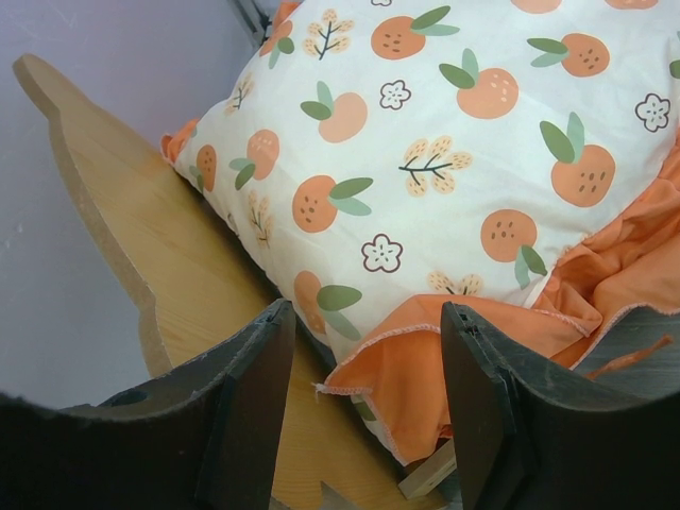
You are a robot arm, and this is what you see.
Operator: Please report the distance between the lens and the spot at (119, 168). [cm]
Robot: About 29.4 cm
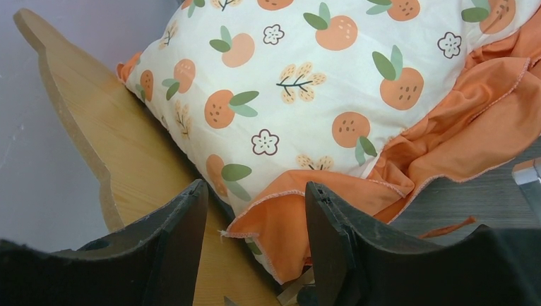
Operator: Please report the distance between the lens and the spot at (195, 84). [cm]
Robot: About 30.0 cm
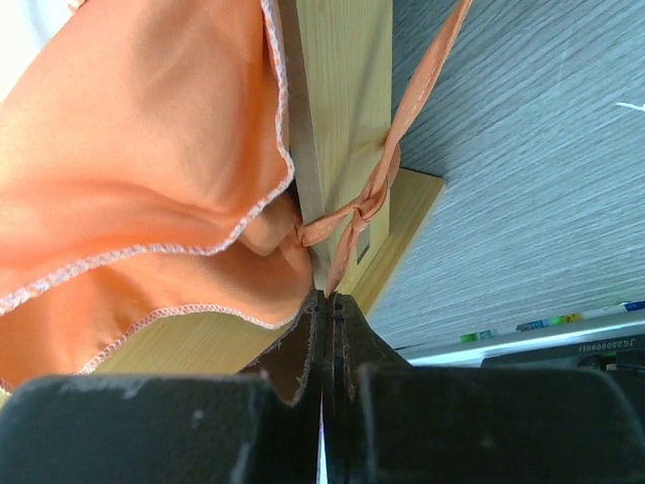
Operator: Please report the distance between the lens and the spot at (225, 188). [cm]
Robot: About 10.5 cm
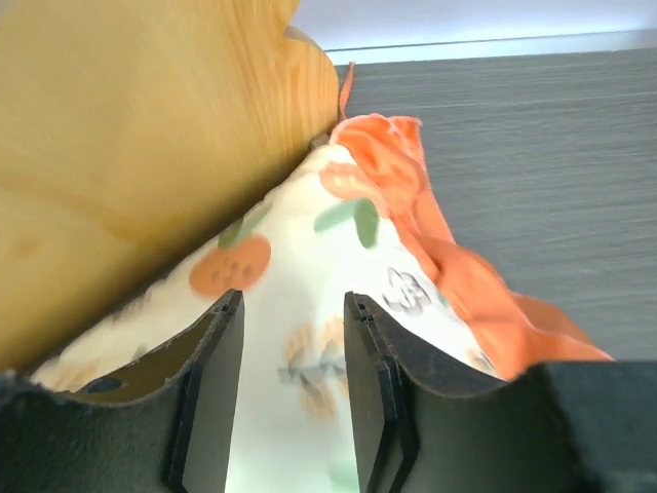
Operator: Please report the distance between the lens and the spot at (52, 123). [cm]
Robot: About 11.4 cm
